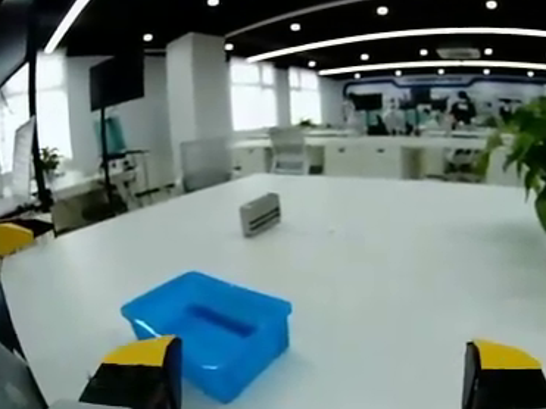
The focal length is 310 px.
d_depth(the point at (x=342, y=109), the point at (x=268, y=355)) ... 5421 mm
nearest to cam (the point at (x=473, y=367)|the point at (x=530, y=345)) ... the point at (x=473, y=367)
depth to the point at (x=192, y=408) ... 235 mm
